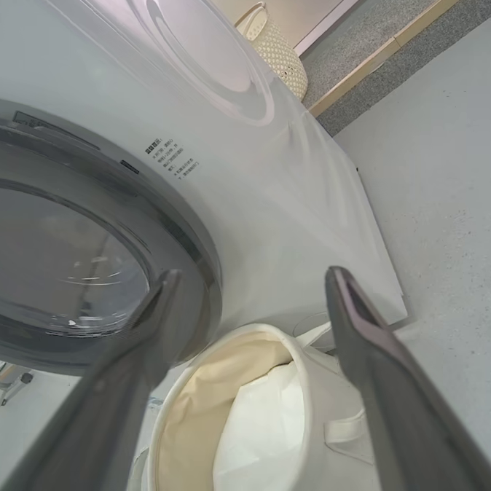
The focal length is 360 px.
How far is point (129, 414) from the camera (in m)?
0.070
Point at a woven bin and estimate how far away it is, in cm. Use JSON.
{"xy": [280, 48], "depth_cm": 97.4}
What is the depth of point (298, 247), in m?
0.452
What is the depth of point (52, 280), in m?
0.560
